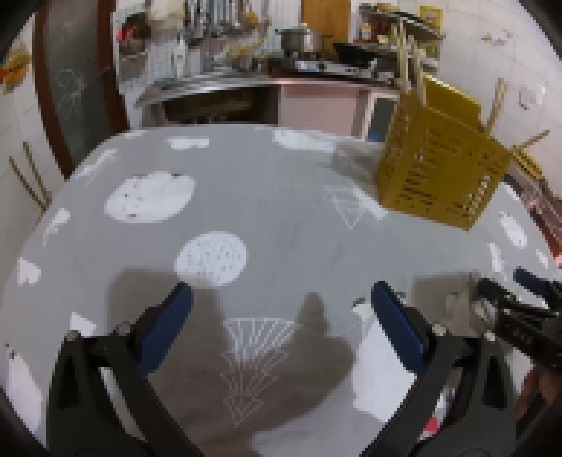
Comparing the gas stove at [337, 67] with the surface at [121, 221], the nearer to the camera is the surface at [121, 221].
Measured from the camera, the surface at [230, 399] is 0.100 metres away.
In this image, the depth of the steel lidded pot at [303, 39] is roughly 0.834 metres.
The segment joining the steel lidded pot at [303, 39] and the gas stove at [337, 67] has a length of 0.241 metres.
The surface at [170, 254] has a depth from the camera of 0.172 metres.
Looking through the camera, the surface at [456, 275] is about 0.171 metres away.
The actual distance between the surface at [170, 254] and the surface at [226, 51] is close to 1.354 metres.
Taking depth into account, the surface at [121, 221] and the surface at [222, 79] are 0.809 metres apart.
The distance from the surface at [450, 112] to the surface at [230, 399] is 0.368 metres.
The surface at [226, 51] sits 0.973 metres from the camera.
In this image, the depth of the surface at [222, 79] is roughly 0.735 metres.
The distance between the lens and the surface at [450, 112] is 0.189 metres.
